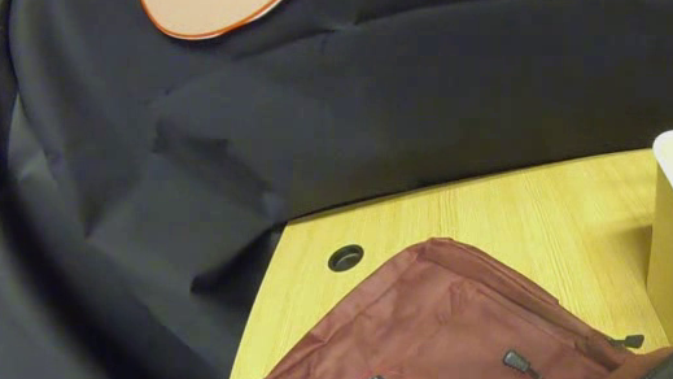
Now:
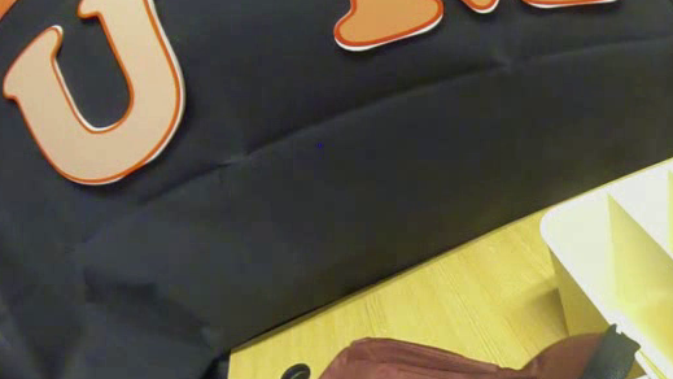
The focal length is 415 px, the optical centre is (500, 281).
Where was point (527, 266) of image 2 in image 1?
[617, 198]
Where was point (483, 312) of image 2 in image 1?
[561, 233]
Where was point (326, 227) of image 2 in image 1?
[420, 115]
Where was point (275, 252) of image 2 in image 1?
[360, 131]
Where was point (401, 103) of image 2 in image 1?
[530, 3]
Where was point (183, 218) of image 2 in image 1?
[273, 82]
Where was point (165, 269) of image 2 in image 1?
[241, 131]
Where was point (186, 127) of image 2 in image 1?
out of view
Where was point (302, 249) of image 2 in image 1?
[390, 133]
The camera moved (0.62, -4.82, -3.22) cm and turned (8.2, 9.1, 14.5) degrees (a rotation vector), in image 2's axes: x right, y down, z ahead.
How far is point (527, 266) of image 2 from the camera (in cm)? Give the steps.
In image 1: (617, 198)
Lens distortion: too large to triangulate
Depth ≈ 62.2 cm
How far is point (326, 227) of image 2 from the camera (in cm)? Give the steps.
In image 1: (420, 115)
Lens distortion: too large to triangulate
Depth ≈ 53.4 cm
